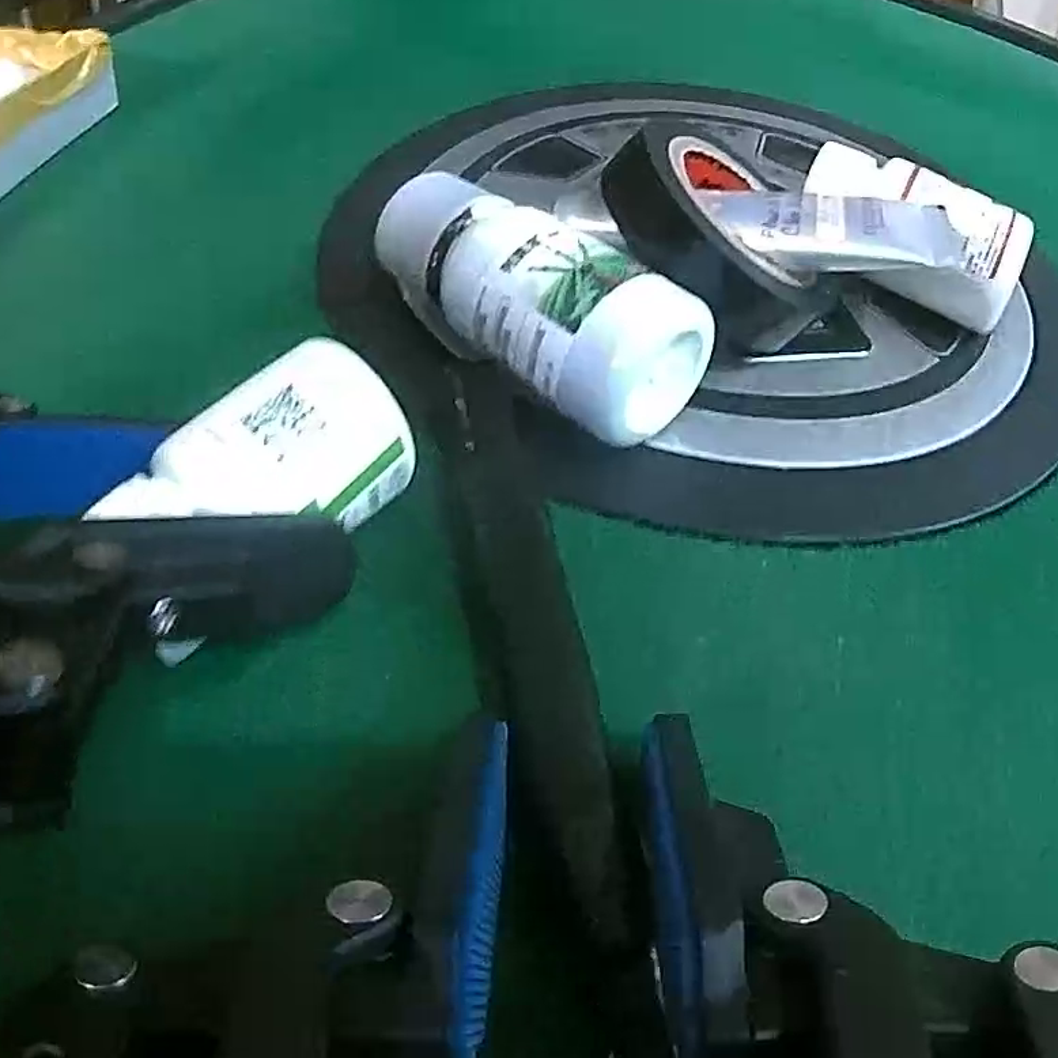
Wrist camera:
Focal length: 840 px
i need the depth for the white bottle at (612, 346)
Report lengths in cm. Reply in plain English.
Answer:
Relative to the camera, the white bottle at (612, 346) sits at a depth of 15.8 centimetres.
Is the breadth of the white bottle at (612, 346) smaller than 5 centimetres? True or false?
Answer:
True.
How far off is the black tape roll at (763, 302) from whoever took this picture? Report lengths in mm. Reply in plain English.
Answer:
From where the picture was taken, the black tape roll at (763, 302) is about 177 millimetres away.
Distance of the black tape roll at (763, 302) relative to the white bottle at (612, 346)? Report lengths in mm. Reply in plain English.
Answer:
The white bottle at (612, 346) and the black tape roll at (763, 302) are 43 millimetres apart.
